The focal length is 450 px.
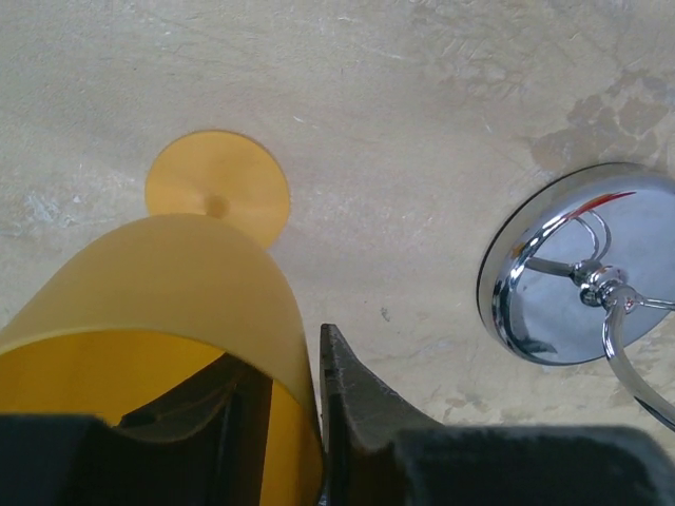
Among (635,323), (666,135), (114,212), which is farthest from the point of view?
(635,323)

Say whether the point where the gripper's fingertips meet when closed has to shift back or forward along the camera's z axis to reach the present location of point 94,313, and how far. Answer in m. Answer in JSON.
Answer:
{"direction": "back", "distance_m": 0.064}

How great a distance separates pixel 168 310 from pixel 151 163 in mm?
160

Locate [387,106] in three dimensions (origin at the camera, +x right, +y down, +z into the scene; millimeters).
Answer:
(25, -75, 234)

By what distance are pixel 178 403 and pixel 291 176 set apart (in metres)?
0.175

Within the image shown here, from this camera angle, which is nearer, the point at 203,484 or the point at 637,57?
the point at 203,484

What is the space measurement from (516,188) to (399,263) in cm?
8.1

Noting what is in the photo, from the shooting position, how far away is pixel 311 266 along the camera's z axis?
0.271 metres

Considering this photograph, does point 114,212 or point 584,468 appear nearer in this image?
point 584,468

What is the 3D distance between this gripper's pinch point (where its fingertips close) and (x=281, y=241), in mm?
118

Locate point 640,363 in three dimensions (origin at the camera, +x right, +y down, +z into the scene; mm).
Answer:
(246, 89, 372)

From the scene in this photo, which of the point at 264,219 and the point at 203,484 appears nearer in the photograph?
the point at 203,484

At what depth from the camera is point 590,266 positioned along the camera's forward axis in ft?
0.925

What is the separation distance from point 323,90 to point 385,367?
19.4cm

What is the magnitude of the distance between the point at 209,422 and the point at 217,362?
34 mm

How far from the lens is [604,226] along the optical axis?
10.67 inches

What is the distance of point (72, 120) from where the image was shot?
0.208 meters

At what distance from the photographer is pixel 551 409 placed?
0.380 metres

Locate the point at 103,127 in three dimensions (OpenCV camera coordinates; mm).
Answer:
(-113, -61, 213)

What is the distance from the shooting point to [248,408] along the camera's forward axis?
102mm

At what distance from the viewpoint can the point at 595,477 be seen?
3.1 centimetres

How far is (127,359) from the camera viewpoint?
0.445ft

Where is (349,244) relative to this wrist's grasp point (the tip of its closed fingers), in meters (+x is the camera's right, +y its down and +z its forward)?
(0.020, -0.031, 0.121)

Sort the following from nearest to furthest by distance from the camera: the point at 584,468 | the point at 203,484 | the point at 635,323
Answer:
1. the point at 584,468
2. the point at 203,484
3. the point at 635,323

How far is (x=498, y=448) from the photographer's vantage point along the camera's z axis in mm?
32

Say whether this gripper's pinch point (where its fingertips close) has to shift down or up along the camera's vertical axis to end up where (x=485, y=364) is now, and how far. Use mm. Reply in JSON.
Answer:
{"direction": "down", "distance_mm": 57}

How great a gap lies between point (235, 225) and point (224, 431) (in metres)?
0.175
